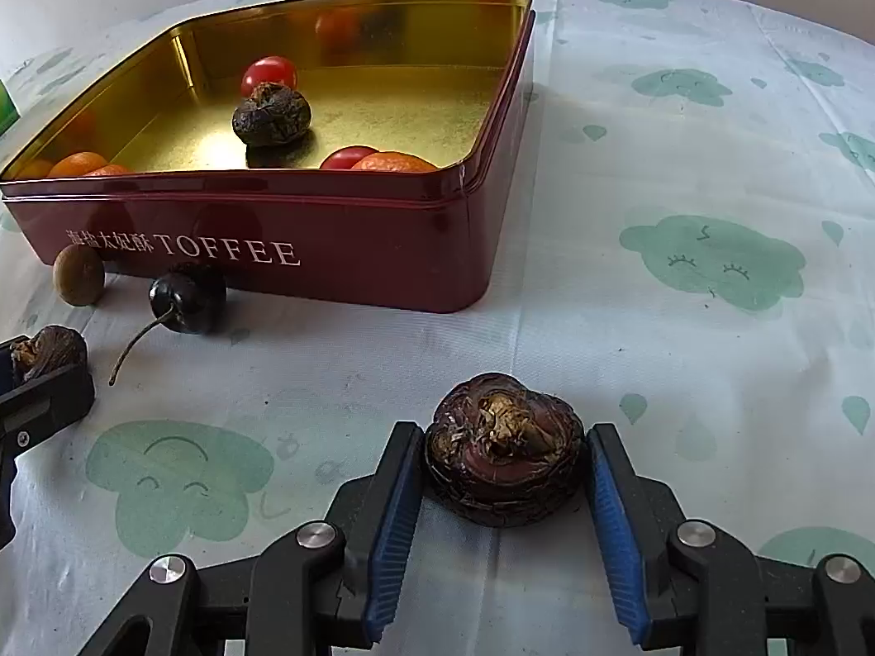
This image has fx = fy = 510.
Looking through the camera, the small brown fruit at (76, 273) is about 14 centimeters away.
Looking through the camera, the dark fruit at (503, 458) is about 10 centimeters away.
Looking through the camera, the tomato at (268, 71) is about 23 centimeters away.
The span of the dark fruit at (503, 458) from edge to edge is 4 centimeters.
